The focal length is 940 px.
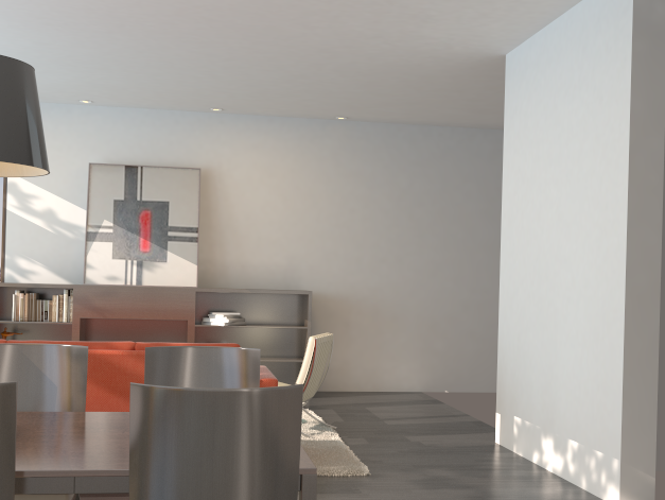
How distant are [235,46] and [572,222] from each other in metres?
3.17

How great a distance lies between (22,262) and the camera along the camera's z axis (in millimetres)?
10415

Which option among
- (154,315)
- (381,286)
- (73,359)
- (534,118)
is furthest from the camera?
(381,286)

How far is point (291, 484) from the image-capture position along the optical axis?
261 cm

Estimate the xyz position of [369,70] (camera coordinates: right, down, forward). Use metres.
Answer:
(0.33, -1.59, 8.40)

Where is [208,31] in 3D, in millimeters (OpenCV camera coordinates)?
(-944, -1664, 7272)

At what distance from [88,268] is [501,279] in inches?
188

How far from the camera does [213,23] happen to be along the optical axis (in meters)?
7.06

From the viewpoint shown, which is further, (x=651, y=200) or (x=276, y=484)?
(x=651, y=200)

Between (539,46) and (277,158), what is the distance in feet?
14.8

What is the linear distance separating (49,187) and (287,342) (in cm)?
314

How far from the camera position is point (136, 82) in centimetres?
925

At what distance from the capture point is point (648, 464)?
17.6 ft

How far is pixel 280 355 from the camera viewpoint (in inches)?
419

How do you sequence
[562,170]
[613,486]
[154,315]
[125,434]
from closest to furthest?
1. [125,434]
2. [613,486]
3. [562,170]
4. [154,315]

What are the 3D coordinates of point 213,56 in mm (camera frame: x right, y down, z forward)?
(-1006, -1637, 8087)

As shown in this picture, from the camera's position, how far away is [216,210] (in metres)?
10.7

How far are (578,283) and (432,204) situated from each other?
16.9 ft

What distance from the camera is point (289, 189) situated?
10.9 metres

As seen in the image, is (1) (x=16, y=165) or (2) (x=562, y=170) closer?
(1) (x=16, y=165)

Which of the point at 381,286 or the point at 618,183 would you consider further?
the point at 381,286

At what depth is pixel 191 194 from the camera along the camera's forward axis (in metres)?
10.5

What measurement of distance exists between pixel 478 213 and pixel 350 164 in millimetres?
1651
